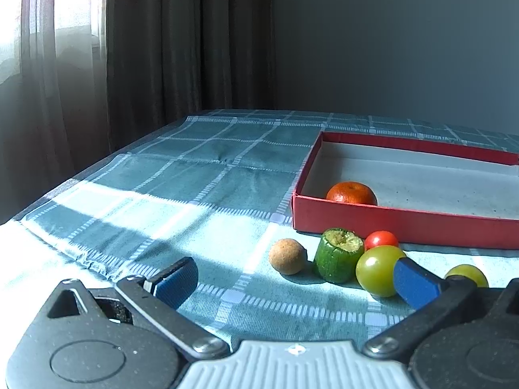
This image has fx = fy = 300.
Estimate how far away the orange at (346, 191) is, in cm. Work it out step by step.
Physical size ≈ 4.0 cm
Edge pixels: (328, 190), (374, 194)
Apparent size = √((374 - 328)² + (194 - 190)²) = 46 px
Distance from the camera = focal length × physical size / apparent size = 300 × 4.0 / 46 = 26.1 cm
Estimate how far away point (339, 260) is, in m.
0.19
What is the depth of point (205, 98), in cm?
100.7
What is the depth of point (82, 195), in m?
0.30
